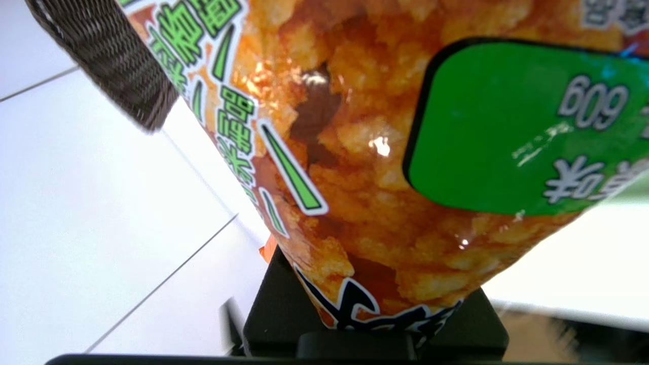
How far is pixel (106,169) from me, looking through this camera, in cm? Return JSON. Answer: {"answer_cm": 60.6}
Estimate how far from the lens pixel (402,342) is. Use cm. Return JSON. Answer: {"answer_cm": 6.9}
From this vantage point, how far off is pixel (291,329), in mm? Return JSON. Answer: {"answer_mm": 75}
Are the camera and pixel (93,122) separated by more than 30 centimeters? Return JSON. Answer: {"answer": true}
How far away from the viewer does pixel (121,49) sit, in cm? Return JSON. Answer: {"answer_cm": 42.3}
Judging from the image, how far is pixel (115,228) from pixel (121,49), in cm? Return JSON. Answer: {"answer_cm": 33.7}
